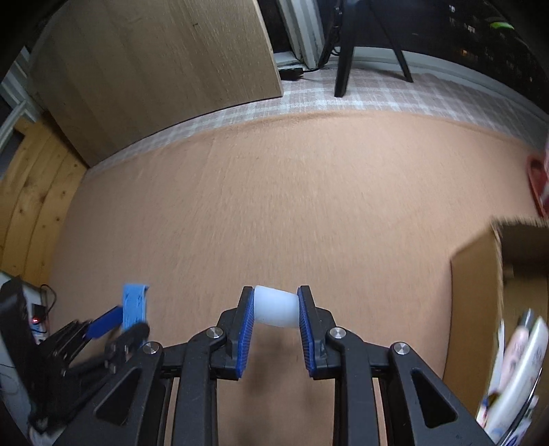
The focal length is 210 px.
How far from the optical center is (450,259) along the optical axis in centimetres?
12.7

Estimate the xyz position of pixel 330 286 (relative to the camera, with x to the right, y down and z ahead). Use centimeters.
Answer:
(4.0, 3.6, 14.9)

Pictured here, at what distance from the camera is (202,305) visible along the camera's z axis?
170 millimetres

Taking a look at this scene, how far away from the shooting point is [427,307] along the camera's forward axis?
122mm

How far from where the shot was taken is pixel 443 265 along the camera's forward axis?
0.128 meters

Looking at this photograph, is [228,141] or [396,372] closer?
[396,372]

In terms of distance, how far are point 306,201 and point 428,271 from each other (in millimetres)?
118

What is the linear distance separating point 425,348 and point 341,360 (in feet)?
0.345

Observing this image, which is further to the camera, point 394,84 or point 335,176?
point 394,84

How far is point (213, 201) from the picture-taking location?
20.8 cm

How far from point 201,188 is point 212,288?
111mm

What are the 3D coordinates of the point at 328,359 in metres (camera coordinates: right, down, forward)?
(0.020, 0.045, 0.067)

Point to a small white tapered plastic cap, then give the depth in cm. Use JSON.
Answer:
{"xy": [275, 308], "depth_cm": 11.5}

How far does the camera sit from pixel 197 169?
0.235 m

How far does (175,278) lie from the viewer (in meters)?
0.187

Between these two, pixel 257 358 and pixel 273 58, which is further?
pixel 273 58

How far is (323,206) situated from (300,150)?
71 mm

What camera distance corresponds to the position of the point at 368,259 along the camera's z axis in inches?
5.84
